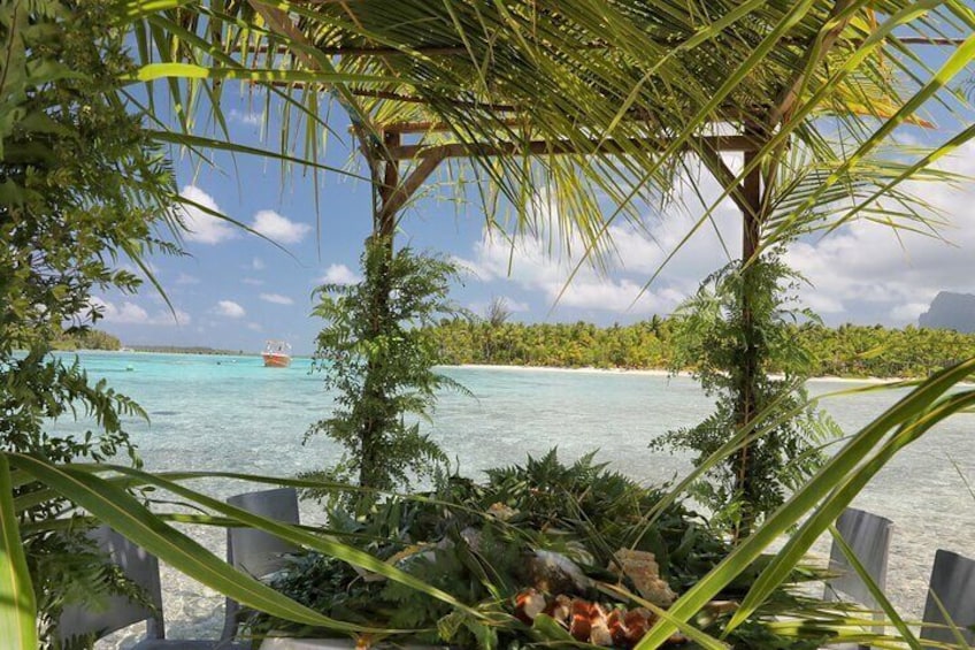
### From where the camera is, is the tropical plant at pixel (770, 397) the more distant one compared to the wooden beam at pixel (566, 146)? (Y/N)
Y

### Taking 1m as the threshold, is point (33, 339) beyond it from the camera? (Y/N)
Y

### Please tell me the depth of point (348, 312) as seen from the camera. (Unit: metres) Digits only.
4.73

